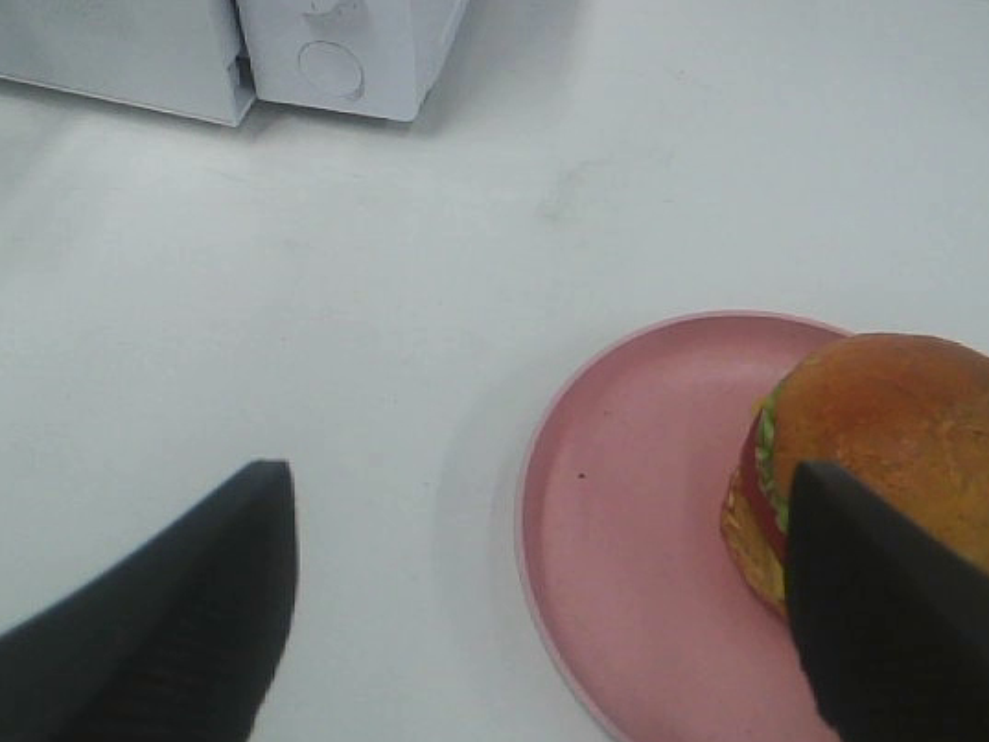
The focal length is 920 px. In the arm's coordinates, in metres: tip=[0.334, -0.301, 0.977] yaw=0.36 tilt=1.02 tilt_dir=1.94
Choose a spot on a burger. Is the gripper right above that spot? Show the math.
Burger: pixel (914, 459)
Going straight down, the gripper lands: below the image
Error right in the image ≈ 0.122 m
Error up in the image ≈ 0.090 m
Image right, in the arm's axes = (cos(yaw), sin(yaw)) = (cos(0.36), sin(0.36)) = (0.936, 0.352)
Image up, in the arm's axes = (-sin(yaw), cos(yaw)) = (-0.352, 0.936)
Move = error right × image right + error up × image up = 0.122 × (0.936, 0.352) + 0.090 × (-0.352, 0.936) = (0.083, 0.127) m
Goal = tip + move = (0.334, -0.301) + (0.083, 0.127) = (0.417, -0.174) m
Length of the move = √(0.083² + 0.127²) = 0.152 m
Lined up (within 0.02 m)? 0.152 ≥ 0.02, so no
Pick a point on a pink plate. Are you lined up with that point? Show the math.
Pink plate: pixel (638, 486)
Going straight down, the gripper lands: below the image
Error right in the image ≈ 0.043 m
Error up in the image ≈ 0.120 m
Image right, in the arm's axes = (cos(yaw), sin(yaw)) = (cos(0.36), sin(0.36)) = (0.936, 0.352)
Image up, in the arm's axes = (-sin(yaw), cos(yaw)) = (-0.352, 0.936)
Move = error right × image right + error up × image up = 0.043 × (0.936, 0.352) + 0.120 × (-0.352, 0.936) = (-0.002, 0.127) m
Goal = tip + move = (0.334, -0.301) + (-0.002, 0.127) = (0.332, -0.174) m
Length of the move = √((-0.002)² + 0.127²) = 0.127 m
Lined up (within 0.02 m)? 0.127 ≥ 0.02, so no
